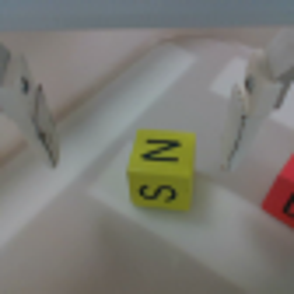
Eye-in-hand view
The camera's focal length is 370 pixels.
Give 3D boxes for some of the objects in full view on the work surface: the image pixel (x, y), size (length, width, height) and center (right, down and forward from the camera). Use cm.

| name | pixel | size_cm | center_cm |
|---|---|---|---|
| yellow letter cube | [162, 162] | [3.7, 3.4, 3.5] | [1.0, 1.5, 21.7] |

